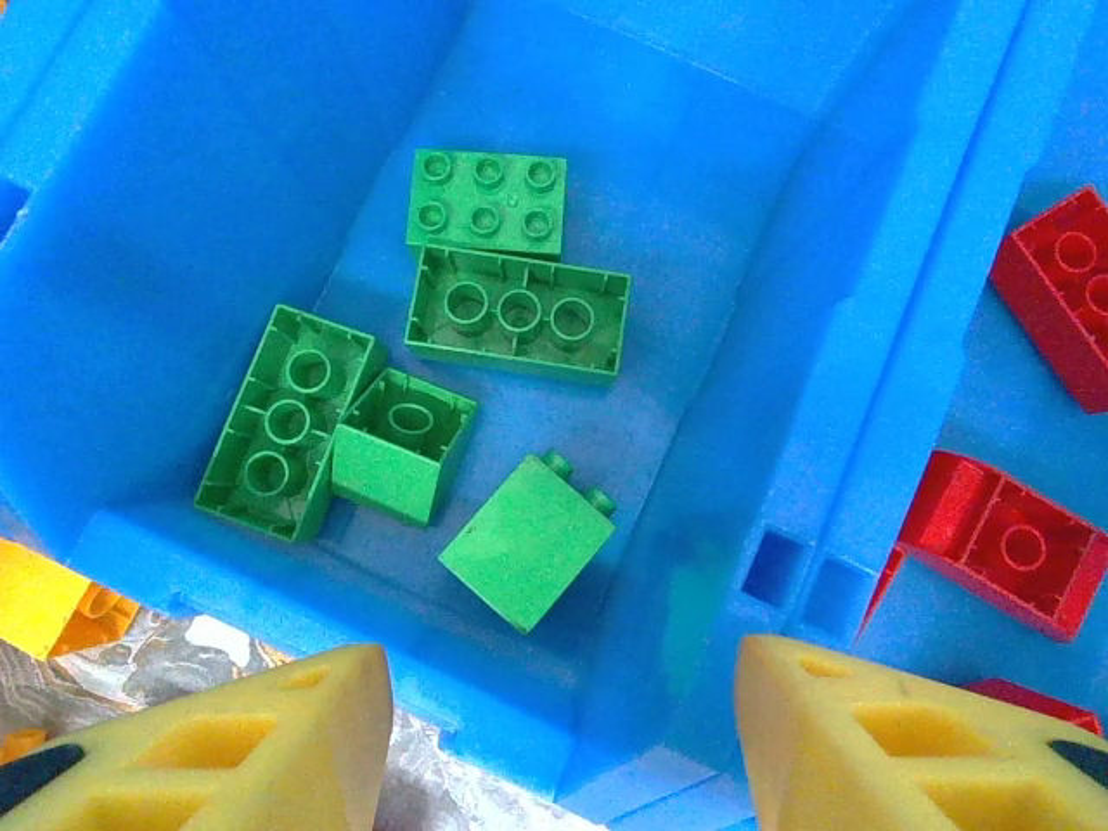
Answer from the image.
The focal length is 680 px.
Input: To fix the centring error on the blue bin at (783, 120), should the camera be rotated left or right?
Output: Right
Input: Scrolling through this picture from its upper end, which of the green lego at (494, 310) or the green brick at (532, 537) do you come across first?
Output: The green lego
